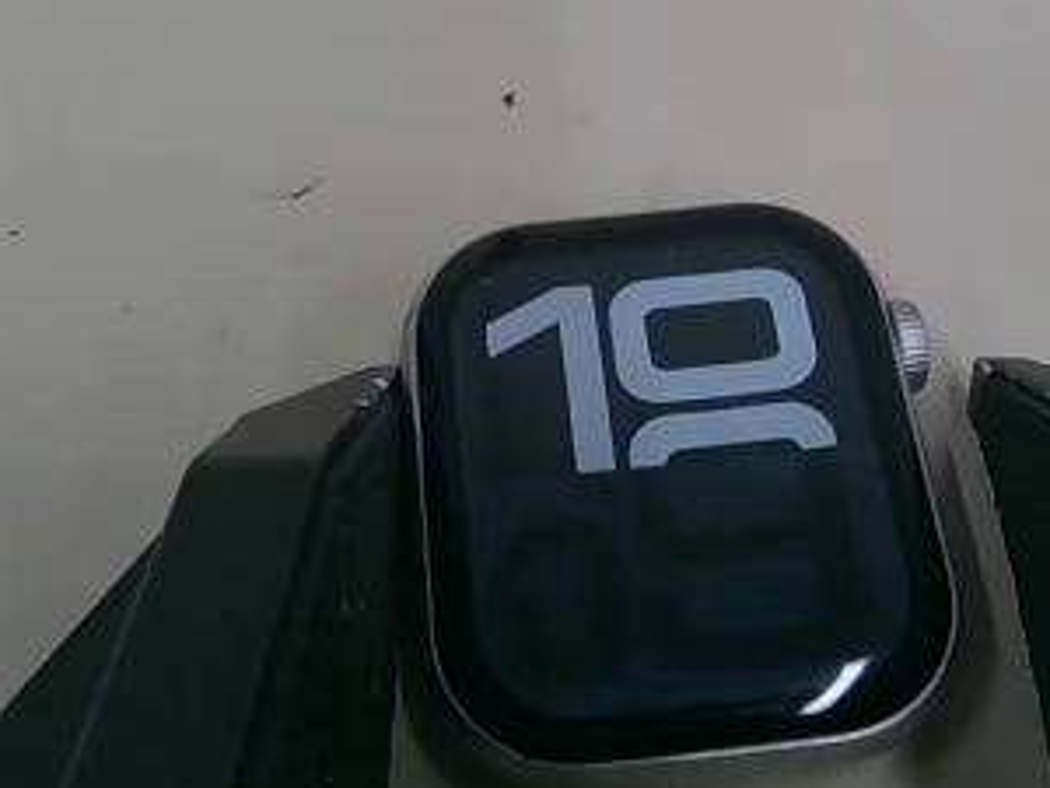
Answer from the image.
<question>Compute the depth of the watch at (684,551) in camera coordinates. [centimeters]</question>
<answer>8.9 centimeters</answer>
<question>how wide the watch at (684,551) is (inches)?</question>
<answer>1.4 inches</answer>
